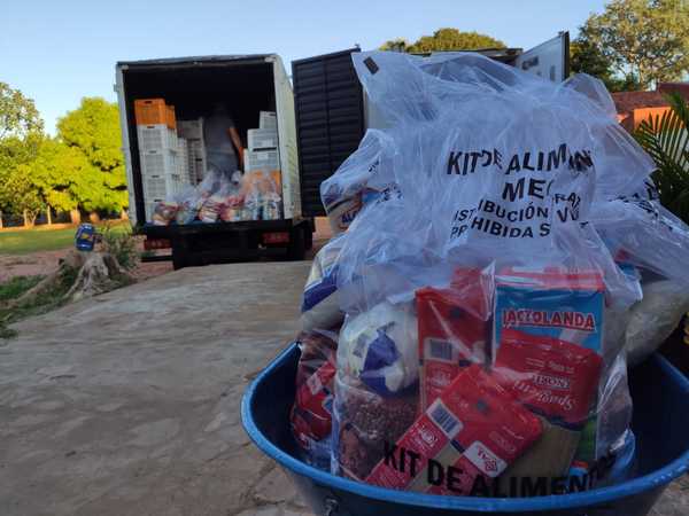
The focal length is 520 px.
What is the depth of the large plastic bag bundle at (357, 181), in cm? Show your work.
Edges: (392, 147), (329, 220)
True size ≈ 23.7 cm
Size in pixels = √((392 - 329)² + (220 - 147)²) = 96 px
Distance = focal length · true size / size in pixels = 520 · 23.7 / 96 = 128.4 cm
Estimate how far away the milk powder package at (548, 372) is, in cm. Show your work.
Edges: (550, 270), (543, 477)
True size ≈ 28.7 cm
Size in pixels = √((550 - 543)² + (477 - 270)²) = 207 px
Distance = focal length · true size / size in pixels = 520 · 28.7 / 207 = 72.1 cm
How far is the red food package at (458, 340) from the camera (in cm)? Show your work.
Edges: (421, 288), (425, 408)
True size ≈ 18.1 cm
Size in pixels = √((425 - 421)² + (408 - 288)²) = 120 px
Distance = focal length · true size / size in pixels = 520 · 18.1 / 120 = 78.4 cm
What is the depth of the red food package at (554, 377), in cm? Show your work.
Edges: (494, 361), (595, 390)
True size ≈ 14.5 cm
Size in pixels = √((595 - 494)² + (390 - 361)²) = 105 px
Distance = focal length · true size / size in pixels = 520 · 14.5 / 105 = 71.8 cm
